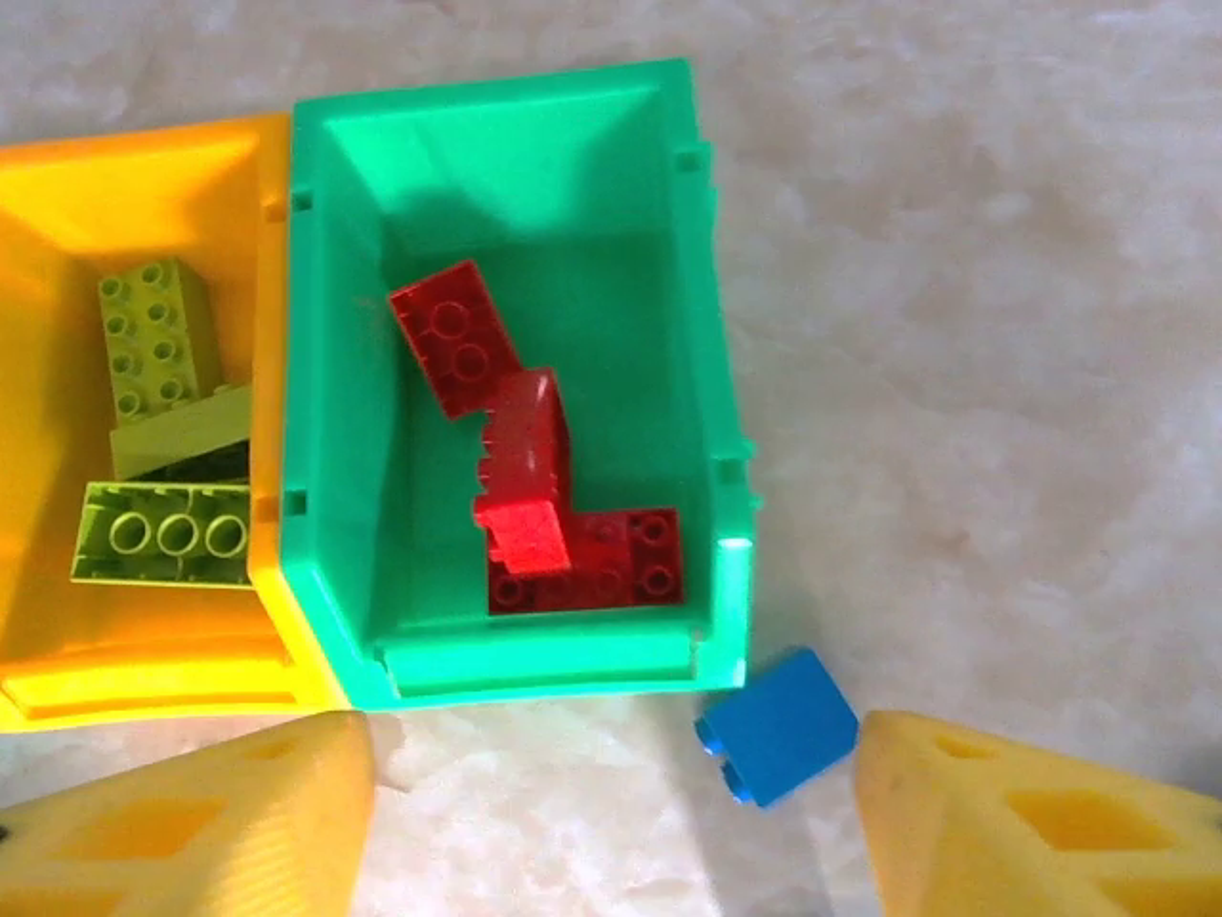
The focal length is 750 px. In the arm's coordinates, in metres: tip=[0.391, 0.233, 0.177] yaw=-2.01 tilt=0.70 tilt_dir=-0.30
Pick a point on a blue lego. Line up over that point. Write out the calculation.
Blue lego: at (778, 725)
Going straight down, the gripper lands at: (664, 692)
Gap right in the picture ≈ 0.033 m
Gap up in the picture ≈ -0.010 m
Picture right, in the arm's axes = (cos(yaw), sin(yaw)) = (cos(-2.01), sin(-2.01)) = (-0.425, -0.905)
Picture up, in the arm's axes = (-sin(yaw), cos(yaw)) = (0.905, -0.425)
Move = gap right × picture right + gap up × picture up = 0.033 × (-0.425, -0.905) + (-0.010) × (0.905, -0.425) = (-0.023, -0.026) m
Target = tip + move = (0.391, 0.233) + (-0.023, -0.026) = (0.368, 0.207) m
Distance to move = √((-0.023)² + (-0.026)²) = 0.035 m
Lined up before the move (within 0.02 m)? 0.035 ≥ 0.02, so no
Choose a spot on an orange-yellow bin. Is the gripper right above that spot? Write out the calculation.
Orange-yellow bin: at (153, 679)
Going straight down, the gripper lands at: (664, 692)
Gap right in the picture ≈ -0.156 m
Gap up in the picture ≈ 0.004 m
Picture right, in the arm's axes = (cos(yaw), sin(yaw)) = (cos(-2.01), sin(-2.01)) = (-0.425, -0.905)
Picture up, in the arm's axes = (-sin(yaw), cos(yaw)) = (0.905, -0.425)
Move = gap right × picture right + gap up × picture up = -0.156 × (-0.425, -0.905) + 0.004 × (0.905, -0.425) = (0.070, 0.139) m
Target = tip + move = (0.391, 0.233) + (0.070, 0.139) = (0.461, 0.372) m
Distance to move = √(0.070² + 0.139²) = 0.156 m
Lined up (within 0.02 m)? 0.156 ≥ 0.02, so no
